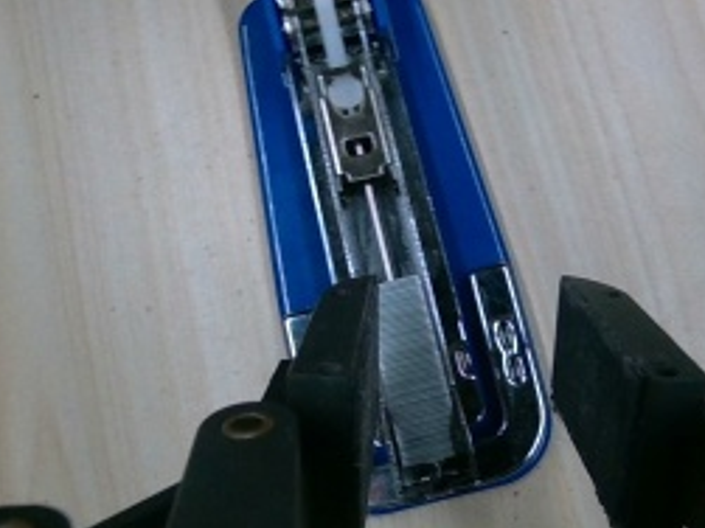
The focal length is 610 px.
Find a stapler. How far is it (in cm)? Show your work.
Position in the image: (377, 203)
Endpoints: (271, 245), (483, 191)
Apparent span = √((483 - 271)² + (245 - 191)²) = 219 px
Actual span ≈ 5.2 cm
Depth = focal length · actual span / apparent span = 610 · 5.2 / 219 = 14.5 cm
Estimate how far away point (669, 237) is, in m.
0.16
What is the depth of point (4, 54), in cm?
16.9
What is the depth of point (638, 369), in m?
0.07
